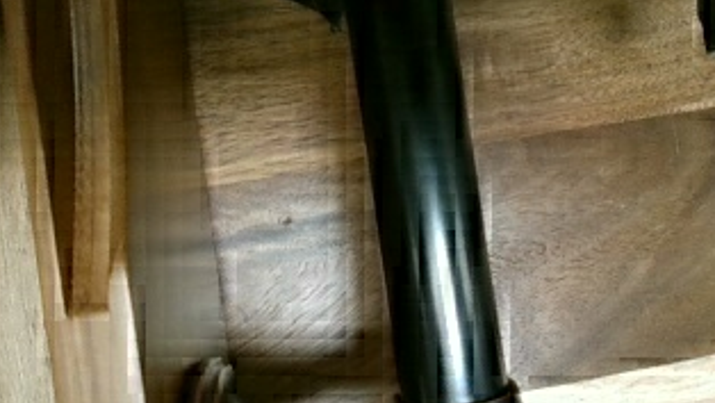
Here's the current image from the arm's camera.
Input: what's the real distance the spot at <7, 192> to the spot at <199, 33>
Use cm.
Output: 7 cm
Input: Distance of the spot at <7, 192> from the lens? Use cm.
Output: 20 cm
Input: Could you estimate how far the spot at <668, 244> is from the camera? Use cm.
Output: 21 cm
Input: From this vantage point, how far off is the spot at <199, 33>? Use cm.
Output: 19 cm
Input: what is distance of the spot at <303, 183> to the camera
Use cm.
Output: 20 cm
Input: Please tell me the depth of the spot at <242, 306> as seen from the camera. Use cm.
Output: 20 cm
